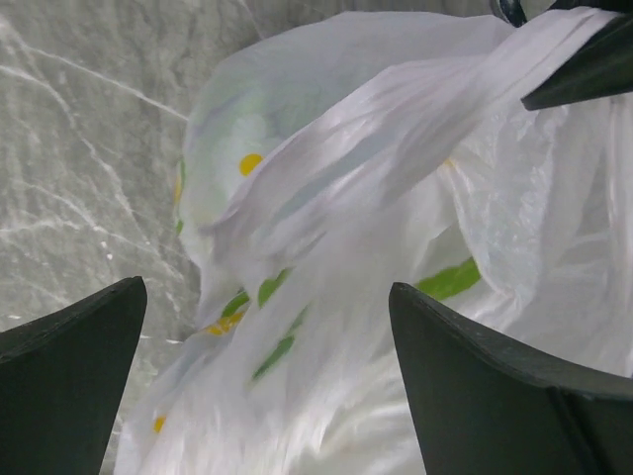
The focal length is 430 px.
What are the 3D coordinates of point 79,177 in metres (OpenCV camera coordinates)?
(-0.175, -0.044, 0.302)

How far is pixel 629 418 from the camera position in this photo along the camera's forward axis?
5.0 cm

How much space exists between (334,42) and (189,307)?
22.8cm

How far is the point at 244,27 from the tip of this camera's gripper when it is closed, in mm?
189

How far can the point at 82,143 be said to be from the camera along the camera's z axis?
0.29 meters

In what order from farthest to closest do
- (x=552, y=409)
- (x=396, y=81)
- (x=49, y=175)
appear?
(x=49, y=175), (x=396, y=81), (x=552, y=409)

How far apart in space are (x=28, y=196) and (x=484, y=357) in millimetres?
344

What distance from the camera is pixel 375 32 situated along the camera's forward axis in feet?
0.59

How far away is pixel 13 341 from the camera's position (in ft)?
0.27

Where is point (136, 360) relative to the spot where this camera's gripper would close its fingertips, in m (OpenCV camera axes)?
(-0.135, 0.086, 0.203)

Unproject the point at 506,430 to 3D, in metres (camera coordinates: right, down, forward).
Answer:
(0.032, 0.033, 0.075)

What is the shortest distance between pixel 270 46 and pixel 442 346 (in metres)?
0.16

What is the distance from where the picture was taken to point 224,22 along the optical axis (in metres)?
0.26

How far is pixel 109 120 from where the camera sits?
0.29m

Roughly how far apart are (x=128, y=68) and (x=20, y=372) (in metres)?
0.25

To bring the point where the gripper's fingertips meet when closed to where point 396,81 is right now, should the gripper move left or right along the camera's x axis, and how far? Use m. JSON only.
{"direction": "right", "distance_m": 0.038}

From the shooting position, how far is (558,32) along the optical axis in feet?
0.35

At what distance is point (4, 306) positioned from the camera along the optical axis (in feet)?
1.13

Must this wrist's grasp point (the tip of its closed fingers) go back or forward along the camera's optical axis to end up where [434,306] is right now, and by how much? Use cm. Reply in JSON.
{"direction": "back", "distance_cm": 3.0}

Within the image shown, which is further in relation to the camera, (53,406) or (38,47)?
(38,47)

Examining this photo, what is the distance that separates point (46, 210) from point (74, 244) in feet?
0.11

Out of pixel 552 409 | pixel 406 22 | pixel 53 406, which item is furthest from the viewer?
pixel 406 22

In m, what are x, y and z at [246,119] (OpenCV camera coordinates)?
(-0.032, -0.054, 0.192)

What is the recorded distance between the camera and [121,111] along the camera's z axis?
11.18 inches

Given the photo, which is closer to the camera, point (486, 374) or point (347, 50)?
point (486, 374)

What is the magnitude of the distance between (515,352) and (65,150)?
1.037 feet

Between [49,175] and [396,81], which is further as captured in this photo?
[49,175]
